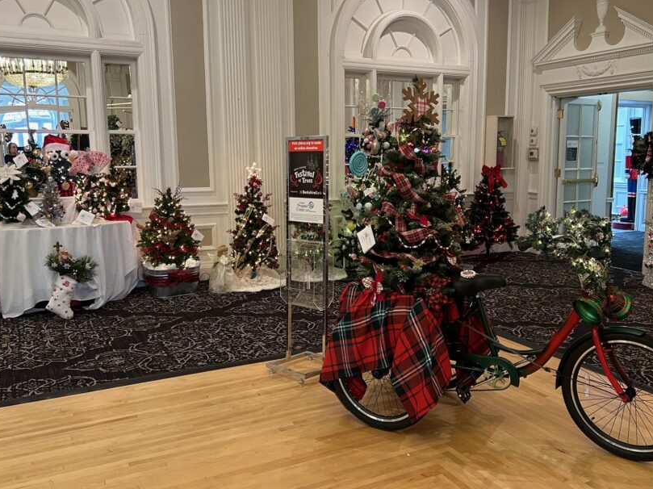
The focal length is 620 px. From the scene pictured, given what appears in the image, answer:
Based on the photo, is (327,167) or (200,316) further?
(200,316)

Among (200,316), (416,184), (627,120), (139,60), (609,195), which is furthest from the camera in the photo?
(627,120)

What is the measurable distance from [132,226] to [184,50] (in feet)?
6.85

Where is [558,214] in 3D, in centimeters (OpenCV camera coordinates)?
(335, -44, 885)

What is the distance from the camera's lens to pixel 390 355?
320 centimetres

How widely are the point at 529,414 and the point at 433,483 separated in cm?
97

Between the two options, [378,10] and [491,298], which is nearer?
[491,298]

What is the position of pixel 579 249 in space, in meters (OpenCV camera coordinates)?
(1.19, 0.02, 2.88)

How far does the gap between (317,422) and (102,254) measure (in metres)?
3.49

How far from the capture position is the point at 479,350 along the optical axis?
3.37 m

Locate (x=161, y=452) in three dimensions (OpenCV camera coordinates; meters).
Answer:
(-0.81, 1.02, 3.10)

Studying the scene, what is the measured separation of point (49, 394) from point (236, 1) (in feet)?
16.3

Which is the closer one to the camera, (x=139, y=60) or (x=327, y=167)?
(x=327, y=167)

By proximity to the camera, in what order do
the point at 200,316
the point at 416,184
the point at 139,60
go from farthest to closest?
the point at 139,60 > the point at 200,316 > the point at 416,184

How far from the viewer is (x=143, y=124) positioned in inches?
277

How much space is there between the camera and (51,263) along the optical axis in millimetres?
5717

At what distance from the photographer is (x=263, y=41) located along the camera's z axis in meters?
7.32

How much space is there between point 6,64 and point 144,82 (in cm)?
136

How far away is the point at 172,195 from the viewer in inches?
276

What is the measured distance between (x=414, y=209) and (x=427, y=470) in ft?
4.28

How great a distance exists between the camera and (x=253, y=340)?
16.2 ft

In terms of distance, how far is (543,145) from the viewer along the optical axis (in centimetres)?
883

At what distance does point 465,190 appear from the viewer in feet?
27.2
